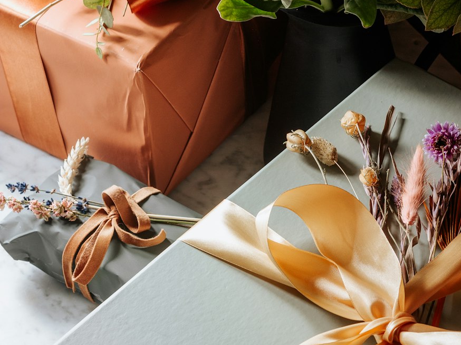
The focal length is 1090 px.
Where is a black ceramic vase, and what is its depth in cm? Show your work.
Position in the image: (321, 68)
Endpoints: (264, 160), (378, 16)
Span in the image = √((378 - 264)² + (160 - 16)²) = 184 px
True span ≈ 18.5 cm
Distance = focal length × true span / span in the image = 1090 × 18.5 / 184 = 109.6 cm
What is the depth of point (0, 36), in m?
1.183
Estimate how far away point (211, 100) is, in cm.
123.7
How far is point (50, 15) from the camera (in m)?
1.146
